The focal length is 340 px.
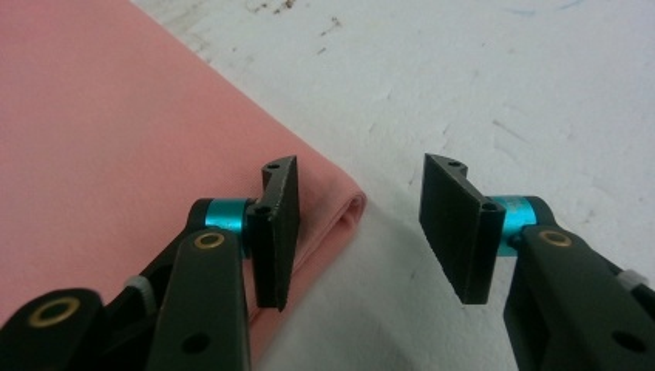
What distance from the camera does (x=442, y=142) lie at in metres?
0.129

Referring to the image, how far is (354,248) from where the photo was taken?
0.111 m

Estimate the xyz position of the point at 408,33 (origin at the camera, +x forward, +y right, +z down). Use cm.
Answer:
(16.1, 3.9, -7.3)

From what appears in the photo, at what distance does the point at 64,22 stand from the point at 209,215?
0.182 m

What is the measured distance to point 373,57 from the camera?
155mm

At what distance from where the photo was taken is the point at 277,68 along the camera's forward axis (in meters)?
0.157

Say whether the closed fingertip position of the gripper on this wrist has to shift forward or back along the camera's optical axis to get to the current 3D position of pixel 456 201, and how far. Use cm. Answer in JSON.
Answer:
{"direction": "back", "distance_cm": 3.3}

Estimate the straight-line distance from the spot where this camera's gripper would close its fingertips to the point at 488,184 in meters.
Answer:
0.049

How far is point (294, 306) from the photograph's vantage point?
104mm

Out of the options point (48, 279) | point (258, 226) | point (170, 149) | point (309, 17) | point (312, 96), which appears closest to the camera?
point (258, 226)

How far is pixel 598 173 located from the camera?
4.59 inches

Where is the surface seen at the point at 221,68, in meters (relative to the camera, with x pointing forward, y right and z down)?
(0.161, -0.050, -0.056)

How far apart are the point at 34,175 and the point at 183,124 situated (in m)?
0.056

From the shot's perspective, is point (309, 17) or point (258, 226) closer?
point (258, 226)

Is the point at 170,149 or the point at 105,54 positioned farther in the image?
the point at 105,54

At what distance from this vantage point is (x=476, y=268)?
0.074m

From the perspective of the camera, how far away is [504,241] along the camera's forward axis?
0.241ft

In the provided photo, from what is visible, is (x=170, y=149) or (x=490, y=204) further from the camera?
(x=170, y=149)

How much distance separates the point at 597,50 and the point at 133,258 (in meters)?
0.197

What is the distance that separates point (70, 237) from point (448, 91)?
0.146 meters

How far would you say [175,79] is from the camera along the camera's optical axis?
14.4 cm

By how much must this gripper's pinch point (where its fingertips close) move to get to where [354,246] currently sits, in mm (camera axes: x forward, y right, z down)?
(-1, 0, 14)

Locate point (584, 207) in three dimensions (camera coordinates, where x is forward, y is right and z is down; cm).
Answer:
(11.1, 8.6, 0.8)

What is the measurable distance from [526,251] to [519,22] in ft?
0.459

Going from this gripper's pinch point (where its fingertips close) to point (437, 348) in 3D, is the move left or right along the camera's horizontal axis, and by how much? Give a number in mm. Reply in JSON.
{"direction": "right", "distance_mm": 23}

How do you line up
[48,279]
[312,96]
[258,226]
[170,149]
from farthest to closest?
[312,96], [170,149], [48,279], [258,226]
